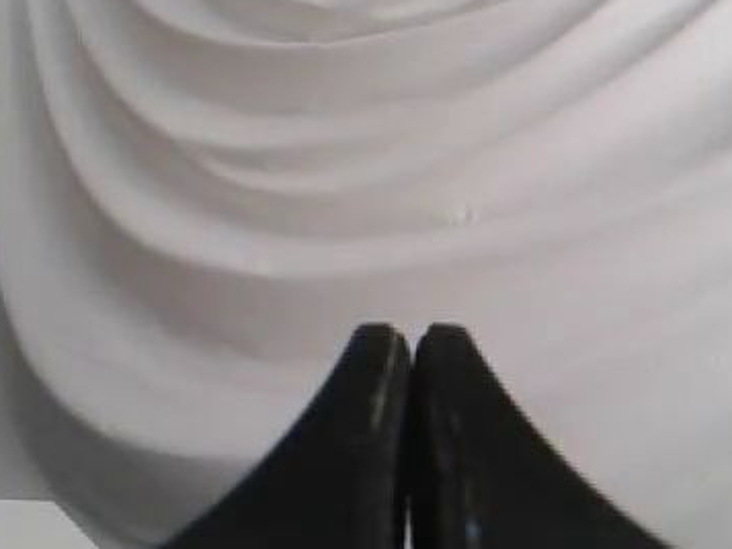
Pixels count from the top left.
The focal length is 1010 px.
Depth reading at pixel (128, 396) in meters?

1.4m

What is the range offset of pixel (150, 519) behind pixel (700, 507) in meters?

0.4m

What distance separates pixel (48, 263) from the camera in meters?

1.6m

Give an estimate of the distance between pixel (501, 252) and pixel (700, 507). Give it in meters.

0.3m

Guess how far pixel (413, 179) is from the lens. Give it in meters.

1.2m

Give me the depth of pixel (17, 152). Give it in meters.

1.7m

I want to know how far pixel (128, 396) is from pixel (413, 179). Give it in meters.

0.5m

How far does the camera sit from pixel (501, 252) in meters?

1.1m

